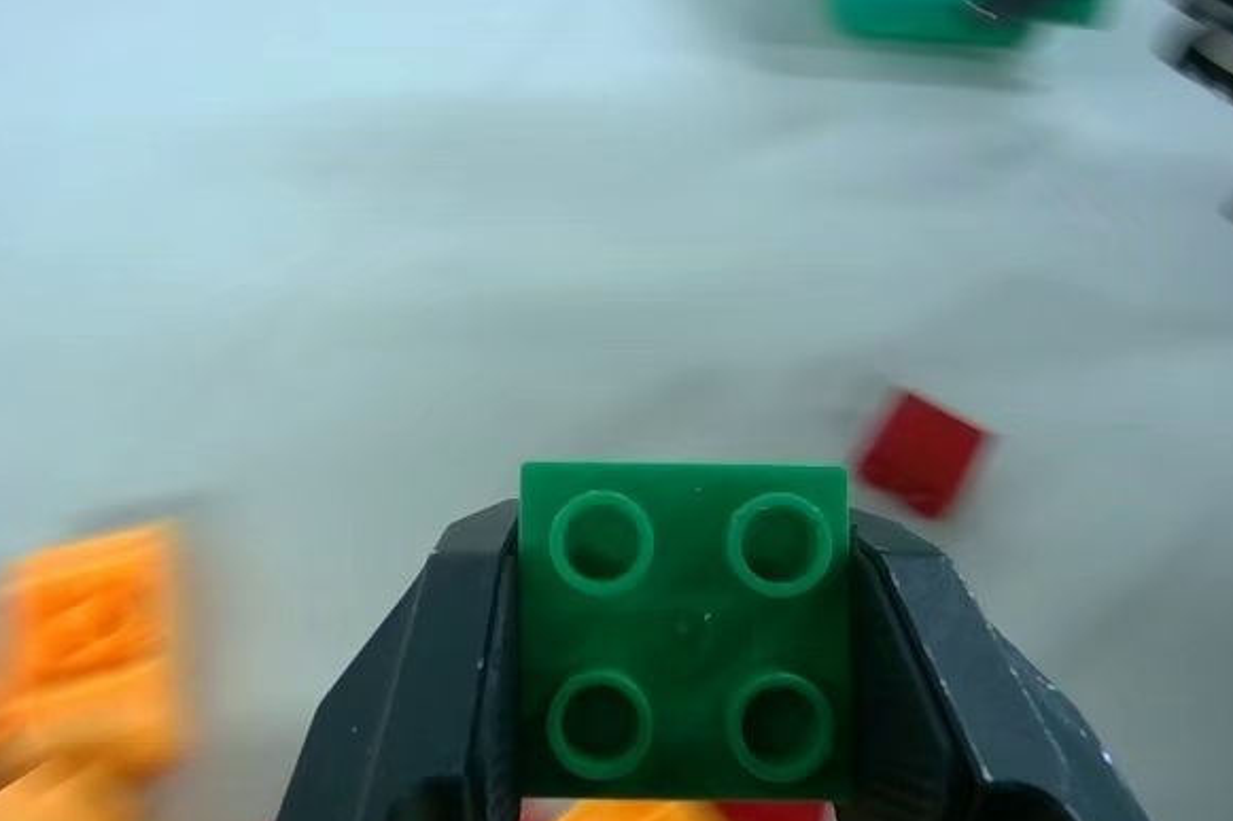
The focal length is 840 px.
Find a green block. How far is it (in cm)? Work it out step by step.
Position in the image: (684, 667)
Edges: (683, 795), (687, 464)
Span in pixels = √((687 − 683)² + (795 − 464)²) = 331 px
Real span ≈ 3.1 cm
Depth = focal length × real span ÷ span in pixels = 840 × 3.1 ÷ 331 = 7.9 cm
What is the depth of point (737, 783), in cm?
7.6
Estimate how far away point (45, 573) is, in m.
0.196
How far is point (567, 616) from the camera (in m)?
0.079
